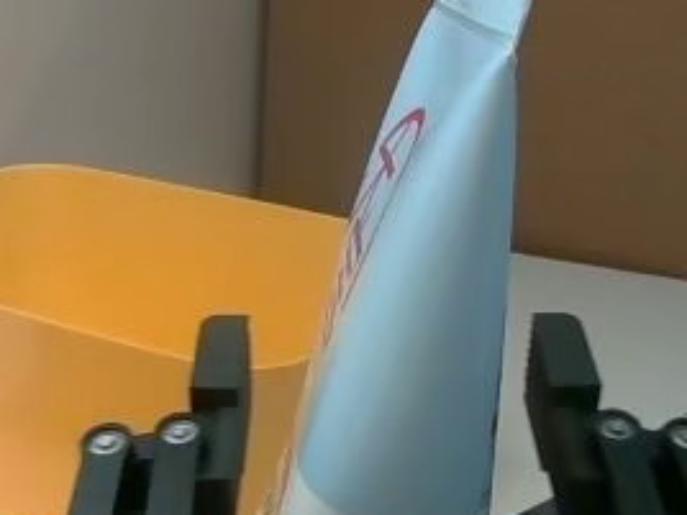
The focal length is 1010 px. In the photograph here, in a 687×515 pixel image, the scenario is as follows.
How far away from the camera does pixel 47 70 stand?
2.286ft

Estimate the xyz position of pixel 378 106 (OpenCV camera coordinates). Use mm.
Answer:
(32, -142, 936)

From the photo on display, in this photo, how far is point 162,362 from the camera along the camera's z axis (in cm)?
38.0

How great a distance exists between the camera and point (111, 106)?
778 mm

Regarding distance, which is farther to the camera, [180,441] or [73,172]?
[73,172]

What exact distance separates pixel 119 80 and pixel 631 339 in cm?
43.2

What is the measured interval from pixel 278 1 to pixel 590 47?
1.004 ft

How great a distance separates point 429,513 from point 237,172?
0.87m

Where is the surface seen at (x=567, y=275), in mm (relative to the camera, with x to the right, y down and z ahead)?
(188, 14, 850)

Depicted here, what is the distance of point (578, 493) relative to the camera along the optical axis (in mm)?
158

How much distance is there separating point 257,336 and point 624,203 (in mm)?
395

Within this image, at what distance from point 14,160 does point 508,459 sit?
38.2cm

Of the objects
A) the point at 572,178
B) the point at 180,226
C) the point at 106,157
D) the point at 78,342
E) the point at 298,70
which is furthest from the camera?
the point at 298,70

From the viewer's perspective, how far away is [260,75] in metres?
1.01

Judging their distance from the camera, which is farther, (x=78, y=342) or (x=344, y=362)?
(x=78, y=342)

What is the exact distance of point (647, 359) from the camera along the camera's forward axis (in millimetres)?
689

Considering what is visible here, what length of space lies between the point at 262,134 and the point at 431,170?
88.6 cm

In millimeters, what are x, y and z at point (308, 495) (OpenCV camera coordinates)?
(-5, 33, 145)

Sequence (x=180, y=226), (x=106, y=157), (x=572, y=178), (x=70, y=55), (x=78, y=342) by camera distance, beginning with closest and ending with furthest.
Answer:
(x=78, y=342) → (x=180, y=226) → (x=70, y=55) → (x=106, y=157) → (x=572, y=178)

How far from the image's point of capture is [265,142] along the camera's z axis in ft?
3.30

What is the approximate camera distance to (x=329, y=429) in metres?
0.14

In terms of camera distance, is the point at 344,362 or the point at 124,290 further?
the point at 124,290

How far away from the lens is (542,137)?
871mm
